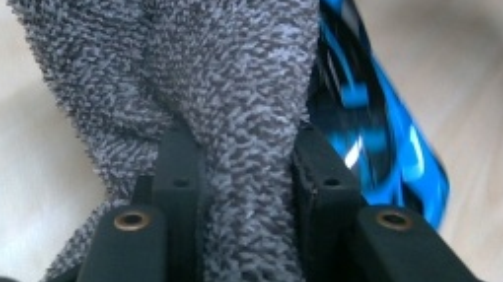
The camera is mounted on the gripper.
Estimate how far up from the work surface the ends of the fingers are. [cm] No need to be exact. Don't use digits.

five centimetres

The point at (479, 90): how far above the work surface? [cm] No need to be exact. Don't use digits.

zero centimetres

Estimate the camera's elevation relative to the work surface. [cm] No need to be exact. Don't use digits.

fifteen centimetres

